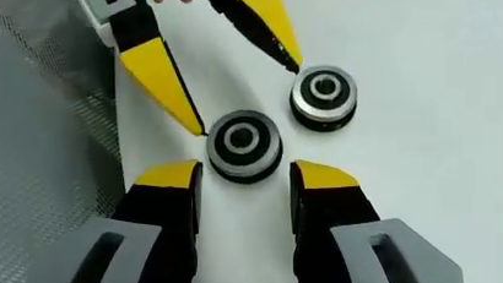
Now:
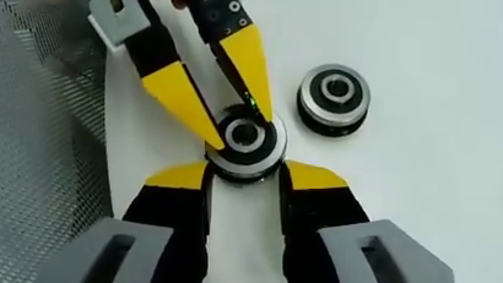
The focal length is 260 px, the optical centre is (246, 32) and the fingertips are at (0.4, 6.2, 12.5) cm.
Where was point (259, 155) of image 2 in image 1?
[255, 155]
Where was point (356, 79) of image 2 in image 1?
[342, 76]
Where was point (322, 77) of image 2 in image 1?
[310, 78]
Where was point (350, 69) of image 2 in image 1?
[336, 68]
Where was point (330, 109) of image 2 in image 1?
[320, 107]
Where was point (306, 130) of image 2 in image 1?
[299, 127]
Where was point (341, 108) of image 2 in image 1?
[330, 104]
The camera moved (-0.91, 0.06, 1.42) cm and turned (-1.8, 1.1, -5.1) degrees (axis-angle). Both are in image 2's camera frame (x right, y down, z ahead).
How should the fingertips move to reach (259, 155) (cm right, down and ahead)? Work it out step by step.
Same point in image 1: (255, 155)
Lens distortion: noticeable, but triangulation still works here
With the camera's turn undone = (255, 155) rotated by (1.8, -1.1, 5.1) degrees = (239, 145)
Disparity in x = 239 - 259 = -20 px
Pixels from centre = 239 - 246 = -7 px
Depth = (focal length × move right - pixels from centre × move ahead) / disparity = (260 × (-0.91) - (-7) × 1.42) / (-20) = (-236.6 - (-9.94)) / (-20) = -226.66 / (-20) = 11.3 cm
Right of the camera ≈ 0.6 cm
Down from the camera ≈ 5.8 cm
Offset = (right, down, depth) - fingertips = (0.6, 5.8, 11.3) - (0.4, 6.2, 12.5) = (0.2, -0.4, -1.2) cm
Between the fingers? yes
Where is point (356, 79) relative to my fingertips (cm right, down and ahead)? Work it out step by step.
Same point in image 1: (342, 76)
Lens distortion: too large to triangulate
Depth by eye ≈ 14.3 cm
Right of the camera ≈ 6.5 cm
Down from the camera ≈ 2.7 cm
Offset = (right, down, depth) - fingertips = (6.5, 2.7, 14.3) - (0.4, 6.2, 12.5) = (6.1, -3.5, 1.8) cm
Between the fingers? no
